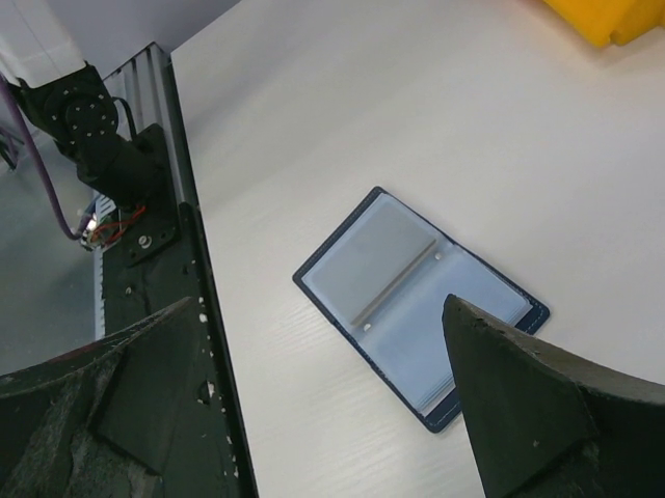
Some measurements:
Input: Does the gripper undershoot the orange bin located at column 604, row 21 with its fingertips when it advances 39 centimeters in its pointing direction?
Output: no
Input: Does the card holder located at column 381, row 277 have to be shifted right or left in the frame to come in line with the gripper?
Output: left
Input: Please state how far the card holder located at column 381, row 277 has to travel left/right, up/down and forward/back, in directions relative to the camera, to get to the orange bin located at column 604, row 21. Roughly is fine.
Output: right by 15 centimeters, up by 18 centimeters, back by 2 centimeters
